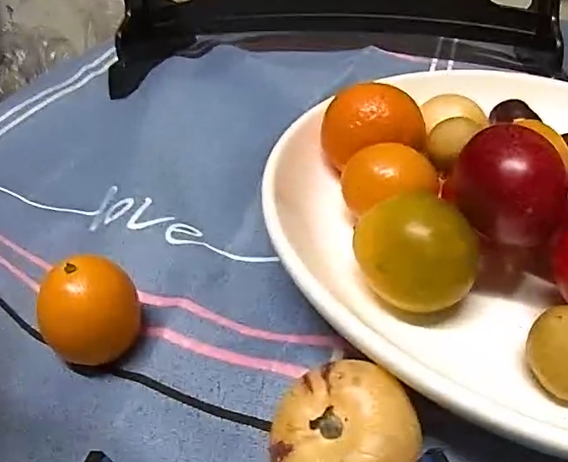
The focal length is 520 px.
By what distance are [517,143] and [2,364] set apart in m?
0.20

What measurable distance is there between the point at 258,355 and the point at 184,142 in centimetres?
16.0

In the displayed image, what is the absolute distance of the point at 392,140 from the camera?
21.1cm

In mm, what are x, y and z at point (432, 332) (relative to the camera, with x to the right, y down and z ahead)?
(49, 32, 162)

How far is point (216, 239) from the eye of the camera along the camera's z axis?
0.737 ft

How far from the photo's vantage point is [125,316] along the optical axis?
0.17 metres

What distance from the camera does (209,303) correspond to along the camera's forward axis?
190 mm

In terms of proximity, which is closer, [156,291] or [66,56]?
[156,291]

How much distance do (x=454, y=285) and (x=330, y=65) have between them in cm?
26.8

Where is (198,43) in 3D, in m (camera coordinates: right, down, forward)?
(-0.080, -0.184, 0.475)

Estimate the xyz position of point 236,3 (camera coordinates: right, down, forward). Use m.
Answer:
(-0.039, -0.201, 0.423)

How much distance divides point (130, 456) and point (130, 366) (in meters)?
0.04

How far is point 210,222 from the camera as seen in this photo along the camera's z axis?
0.764ft

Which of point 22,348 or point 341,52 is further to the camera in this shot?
point 341,52

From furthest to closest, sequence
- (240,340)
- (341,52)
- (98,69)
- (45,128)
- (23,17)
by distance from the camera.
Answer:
(23,17), (98,69), (341,52), (45,128), (240,340)

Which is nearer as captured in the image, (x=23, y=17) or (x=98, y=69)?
(x=98, y=69)

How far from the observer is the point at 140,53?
42.7cm

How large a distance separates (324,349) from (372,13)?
32.3 centimetres

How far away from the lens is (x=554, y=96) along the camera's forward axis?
27.1cm

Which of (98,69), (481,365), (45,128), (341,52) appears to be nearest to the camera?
(481,365)

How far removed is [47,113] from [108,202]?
7.12 inches

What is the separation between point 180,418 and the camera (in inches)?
6.07

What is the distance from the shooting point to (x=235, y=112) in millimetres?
317
